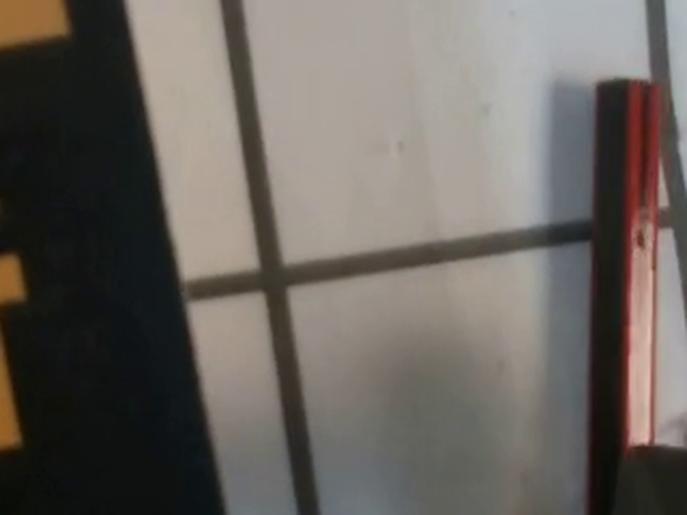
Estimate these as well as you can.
Query: Say which is more distant from the camera: pixel column 56, row 385 or pixel column 681, row 466.
[1] pixel column 681, row 466 [2] pixel column 56, row 385
Result: 1
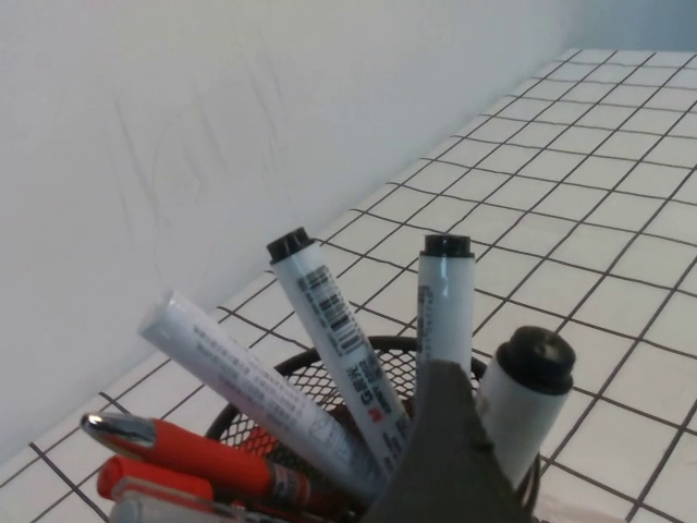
Query: Say which is more distant from the camera: pixel column 271, row 192 or pixel column 143, row 384.
[1] pixel column 143, row 384 [2] pixel column 271, row 192
Result: 2
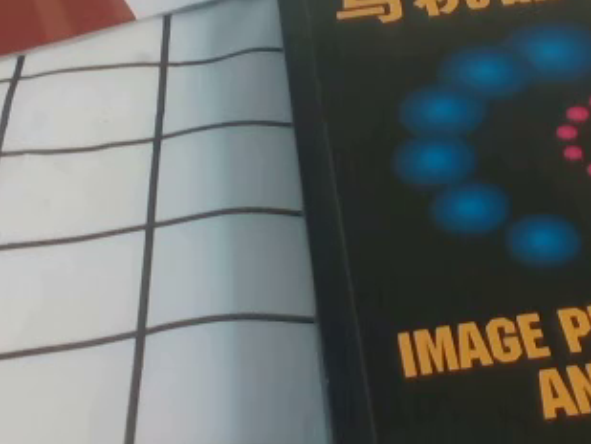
Query: Say which is more distant from the camera: pixel column 576, row 41 or pixel column 100, row 87.
[1] pixel column 576, row 41 [2] pixel column 100, row 87
Result: 2
